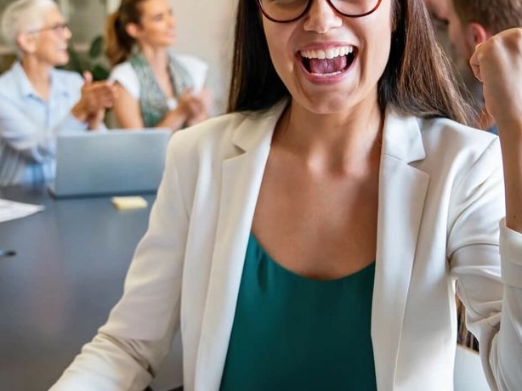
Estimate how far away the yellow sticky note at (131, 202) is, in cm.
234.4
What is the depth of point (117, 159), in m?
2.461
